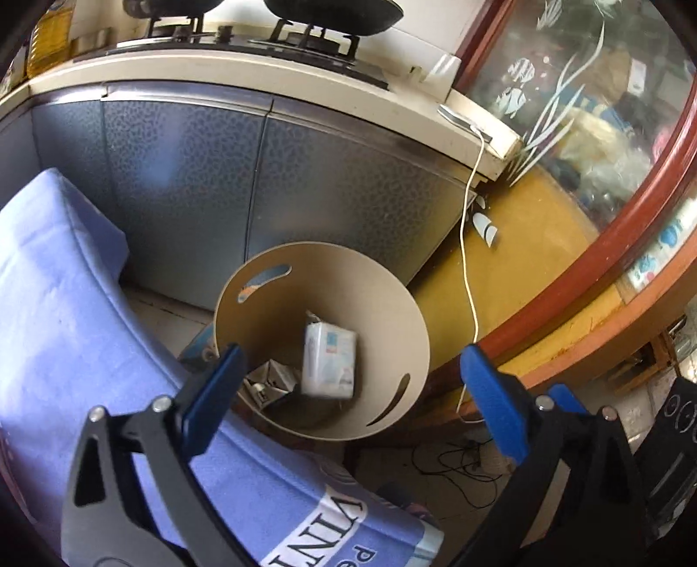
depth of pixel (379, 324): 0.336 metres
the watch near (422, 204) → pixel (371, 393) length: watch not found
pixel (166, 165) → pixel (370, 455) length: 0.913 metres
